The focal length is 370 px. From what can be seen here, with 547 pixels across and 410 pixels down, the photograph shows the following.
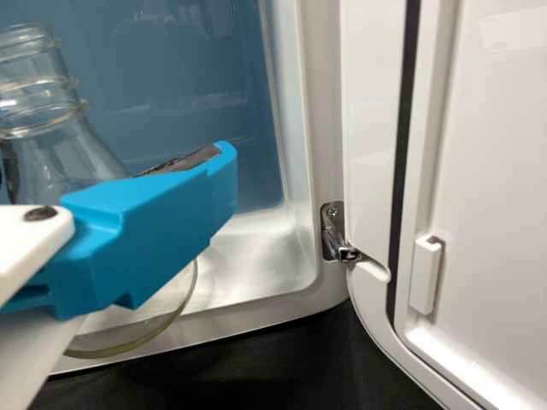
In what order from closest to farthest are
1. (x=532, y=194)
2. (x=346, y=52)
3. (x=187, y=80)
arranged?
1. (x=532, y=194)
2. (x=346, y=52)
3. (x=187, y=80)

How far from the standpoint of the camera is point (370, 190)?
0.148m

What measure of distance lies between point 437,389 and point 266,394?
0.077 m

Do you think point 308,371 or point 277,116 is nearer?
point 308,371

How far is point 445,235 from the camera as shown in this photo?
0.428 feet

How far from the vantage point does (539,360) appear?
11.7 cm

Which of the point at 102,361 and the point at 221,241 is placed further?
the point at 221,241

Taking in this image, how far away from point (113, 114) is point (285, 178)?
0.390ft

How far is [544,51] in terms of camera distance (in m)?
0.087

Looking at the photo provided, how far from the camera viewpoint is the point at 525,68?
0.299 ft

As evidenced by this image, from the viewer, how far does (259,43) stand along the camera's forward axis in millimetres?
219

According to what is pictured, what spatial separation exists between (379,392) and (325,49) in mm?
151

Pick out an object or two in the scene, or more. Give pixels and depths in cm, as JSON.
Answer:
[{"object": "door", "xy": [479, 214], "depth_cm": 11.7}]

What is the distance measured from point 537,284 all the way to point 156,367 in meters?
0.180

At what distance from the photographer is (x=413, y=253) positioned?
14.0 cm

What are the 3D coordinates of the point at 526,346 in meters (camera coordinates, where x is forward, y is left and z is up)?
(0.120, -0.082, -0.045)

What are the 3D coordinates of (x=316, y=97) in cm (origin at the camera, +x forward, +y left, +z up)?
(15.0, -1.9, 4.3)

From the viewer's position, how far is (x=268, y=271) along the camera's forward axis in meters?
0.218
